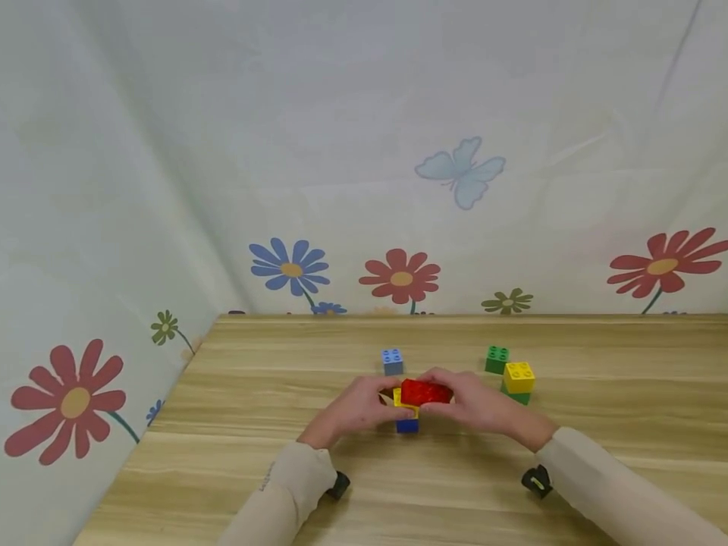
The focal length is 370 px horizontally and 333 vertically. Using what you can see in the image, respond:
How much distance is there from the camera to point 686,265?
61.9cm

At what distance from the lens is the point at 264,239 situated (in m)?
0.656

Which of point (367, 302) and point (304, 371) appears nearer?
point (304, 371)

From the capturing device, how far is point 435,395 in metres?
0.499

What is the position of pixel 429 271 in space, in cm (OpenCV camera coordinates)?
(11.9, -0.3, 68.3)

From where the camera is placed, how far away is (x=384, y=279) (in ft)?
2.301

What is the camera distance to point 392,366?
63.4cm

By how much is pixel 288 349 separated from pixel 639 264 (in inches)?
24.91

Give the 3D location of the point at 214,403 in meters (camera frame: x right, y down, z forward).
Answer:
(-0.254, 0.247, 0.626)

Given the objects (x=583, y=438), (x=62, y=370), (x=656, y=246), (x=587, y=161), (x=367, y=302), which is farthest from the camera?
(x=367, y=302)

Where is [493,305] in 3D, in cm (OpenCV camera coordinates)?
(25.4, 7.1, 73.3)

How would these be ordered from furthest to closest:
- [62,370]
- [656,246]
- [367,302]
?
[367,302] > [656,246] > [62,370]

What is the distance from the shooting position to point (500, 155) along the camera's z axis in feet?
1.729

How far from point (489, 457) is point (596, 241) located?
401 mm

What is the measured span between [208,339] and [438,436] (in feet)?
1.635

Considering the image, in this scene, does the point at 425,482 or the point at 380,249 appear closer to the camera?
the point at 425,482

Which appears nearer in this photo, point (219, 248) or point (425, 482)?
point (425, 482)

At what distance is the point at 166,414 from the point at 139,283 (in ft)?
0.815

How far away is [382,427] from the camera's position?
1.812ft

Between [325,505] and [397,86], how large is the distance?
59.2cm

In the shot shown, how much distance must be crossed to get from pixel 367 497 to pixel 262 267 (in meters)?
0.450

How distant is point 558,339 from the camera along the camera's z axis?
2.211 feet

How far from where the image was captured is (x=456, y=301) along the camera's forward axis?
733 mm
